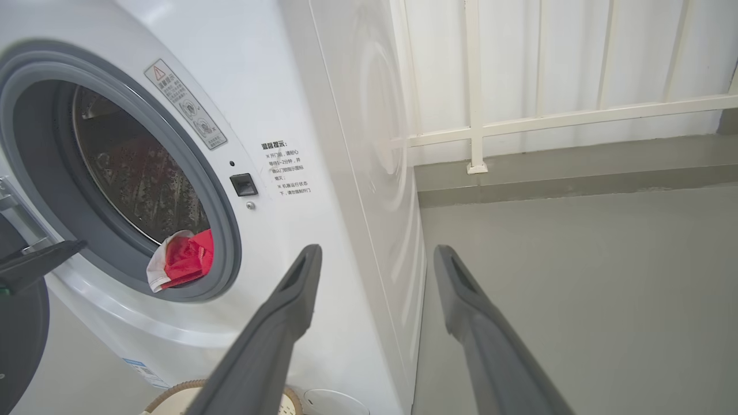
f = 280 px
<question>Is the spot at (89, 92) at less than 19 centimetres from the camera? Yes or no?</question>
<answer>No</answer>
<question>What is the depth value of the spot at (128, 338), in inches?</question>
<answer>Approximately 18.7 inches</answer>
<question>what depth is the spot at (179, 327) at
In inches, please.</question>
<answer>Approximately 17.1 inches</answer>
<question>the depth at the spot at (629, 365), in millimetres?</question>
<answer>Approximately 442 millimetres</answer>
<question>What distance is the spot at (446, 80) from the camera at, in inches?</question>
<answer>Approximately 33.7 inches</answer>
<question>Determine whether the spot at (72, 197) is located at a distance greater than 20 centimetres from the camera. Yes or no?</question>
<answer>Yes</answer>
